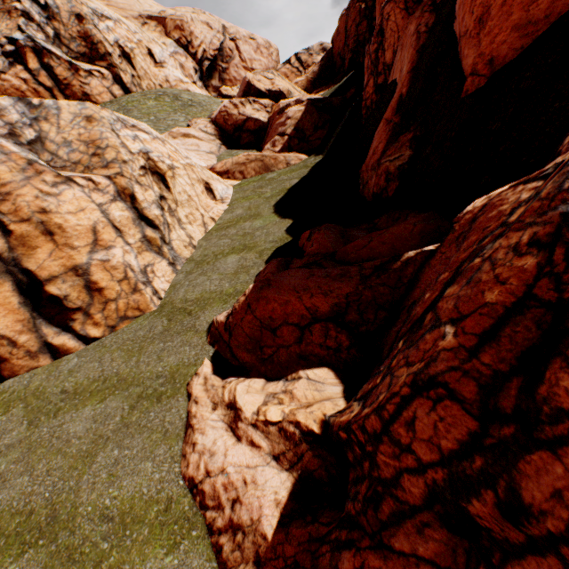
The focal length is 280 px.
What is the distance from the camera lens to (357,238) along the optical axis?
9.18m

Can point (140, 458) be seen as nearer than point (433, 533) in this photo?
No

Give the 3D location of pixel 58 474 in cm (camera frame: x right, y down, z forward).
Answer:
(-495, 415, 623)

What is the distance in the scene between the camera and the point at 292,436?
514 centimetres

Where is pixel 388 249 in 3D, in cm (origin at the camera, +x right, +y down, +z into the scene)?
(278, -94, 763)

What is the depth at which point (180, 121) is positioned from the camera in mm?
35562

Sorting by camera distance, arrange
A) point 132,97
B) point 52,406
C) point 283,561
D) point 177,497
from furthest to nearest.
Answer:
point 132,97
point 52,406
point 177,497
point 283,561

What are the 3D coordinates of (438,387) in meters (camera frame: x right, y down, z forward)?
(1.59, 1.06, 2.94)

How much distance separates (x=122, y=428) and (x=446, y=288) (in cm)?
752

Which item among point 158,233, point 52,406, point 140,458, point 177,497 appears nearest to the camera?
point 177,497

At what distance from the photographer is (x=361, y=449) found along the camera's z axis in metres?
3.63

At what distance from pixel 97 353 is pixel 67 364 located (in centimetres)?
95

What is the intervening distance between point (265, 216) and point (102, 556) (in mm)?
12686

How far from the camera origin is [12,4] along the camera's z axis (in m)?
36.4

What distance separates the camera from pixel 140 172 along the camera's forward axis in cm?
1173

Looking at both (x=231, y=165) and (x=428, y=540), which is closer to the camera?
(x=428, y=540)

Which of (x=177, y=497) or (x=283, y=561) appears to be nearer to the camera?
(x=283, y=561)

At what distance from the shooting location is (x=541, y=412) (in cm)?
216

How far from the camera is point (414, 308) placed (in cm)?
495

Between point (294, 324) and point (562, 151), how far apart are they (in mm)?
5813

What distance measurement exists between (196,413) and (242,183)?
16648mm

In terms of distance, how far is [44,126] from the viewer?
10.9 metres

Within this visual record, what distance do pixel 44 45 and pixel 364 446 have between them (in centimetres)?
5705
